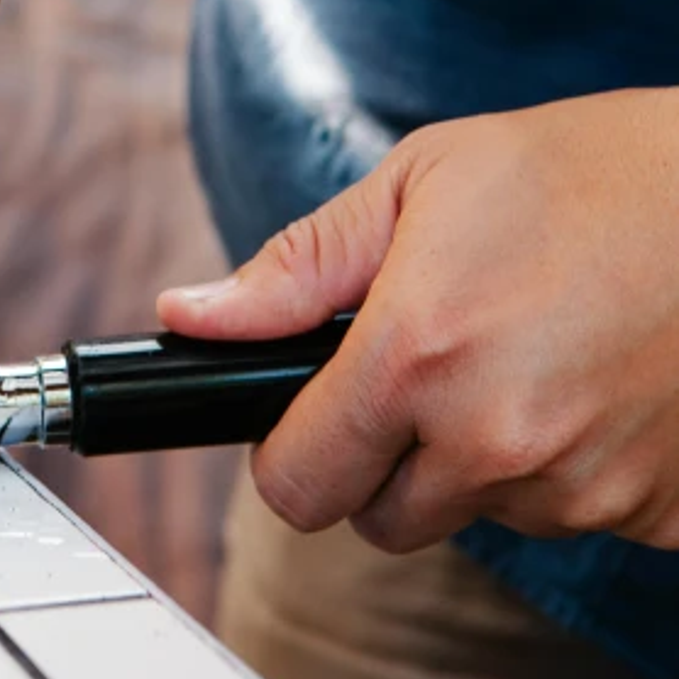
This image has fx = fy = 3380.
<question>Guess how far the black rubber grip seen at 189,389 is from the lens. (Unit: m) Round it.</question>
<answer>0.74</answer>
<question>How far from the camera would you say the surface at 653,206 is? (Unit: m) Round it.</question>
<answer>0.73</answer>
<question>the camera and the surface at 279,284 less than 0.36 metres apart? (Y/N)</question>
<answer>N.</answer>
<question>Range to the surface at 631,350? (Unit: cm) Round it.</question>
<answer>73</answer>
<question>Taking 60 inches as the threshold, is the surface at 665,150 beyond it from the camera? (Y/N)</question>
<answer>N.</answer>
